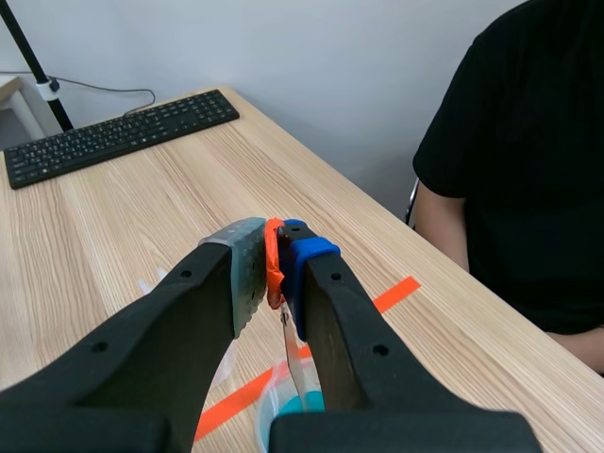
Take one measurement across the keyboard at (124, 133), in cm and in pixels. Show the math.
True size ≈ 41.6 cm
Edge pixels: (6, 170), (228, 101)
Apparent size = √((228 − 6)² + (170 − 101)²) = 232 px
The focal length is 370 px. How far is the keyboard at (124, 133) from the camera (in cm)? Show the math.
Distance from the camera = focal length × true size / apparent size = 370 × 41.6 / 232 = 66.3 cm
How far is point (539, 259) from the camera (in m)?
0.543
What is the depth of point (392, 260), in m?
0.495
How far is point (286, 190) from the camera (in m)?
0.599
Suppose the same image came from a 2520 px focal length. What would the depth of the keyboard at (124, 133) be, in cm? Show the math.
Distance from the camera = focal length × true size / apparent size = 2520 × 41.6 / 232 = 451.9 cm
